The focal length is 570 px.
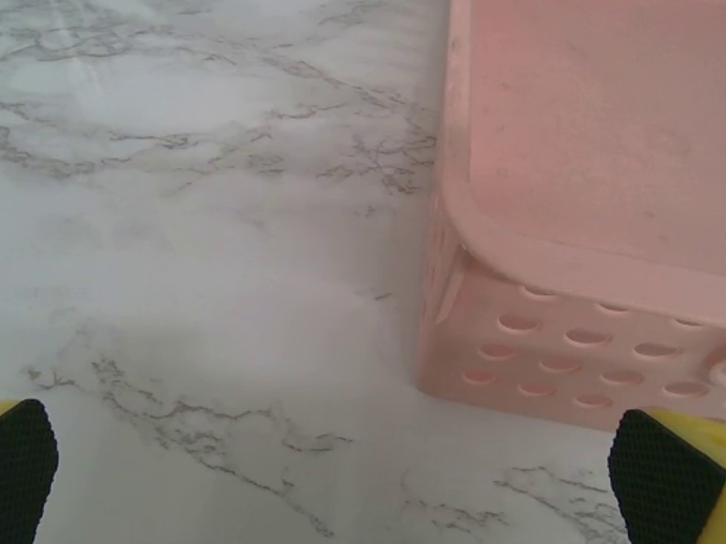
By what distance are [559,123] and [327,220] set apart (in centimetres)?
11.1

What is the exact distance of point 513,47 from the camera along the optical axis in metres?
0.273

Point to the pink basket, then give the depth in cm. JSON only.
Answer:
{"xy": [622, 202], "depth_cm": 22.1}

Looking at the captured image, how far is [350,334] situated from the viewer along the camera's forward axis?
0.595 ft

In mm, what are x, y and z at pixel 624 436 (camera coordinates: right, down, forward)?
(43, 27, 97)

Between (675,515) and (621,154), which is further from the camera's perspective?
(621,154)

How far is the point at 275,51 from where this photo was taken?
0.865ft

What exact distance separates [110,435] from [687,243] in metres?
0.203

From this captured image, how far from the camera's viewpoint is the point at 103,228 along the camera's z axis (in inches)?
7.68

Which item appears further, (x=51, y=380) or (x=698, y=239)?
(x=698, y=239)

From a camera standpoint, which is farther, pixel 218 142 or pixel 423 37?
pixel 423 37

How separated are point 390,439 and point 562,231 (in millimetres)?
99

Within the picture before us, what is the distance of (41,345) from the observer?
16.8cm

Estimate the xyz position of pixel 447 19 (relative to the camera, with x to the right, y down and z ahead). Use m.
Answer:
(0.043, -0.130, 0.293)

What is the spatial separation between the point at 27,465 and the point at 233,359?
3.41 inches

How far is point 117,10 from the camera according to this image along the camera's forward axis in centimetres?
27.3

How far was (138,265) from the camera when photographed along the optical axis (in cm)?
18.8

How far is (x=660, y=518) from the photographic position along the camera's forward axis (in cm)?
8.7
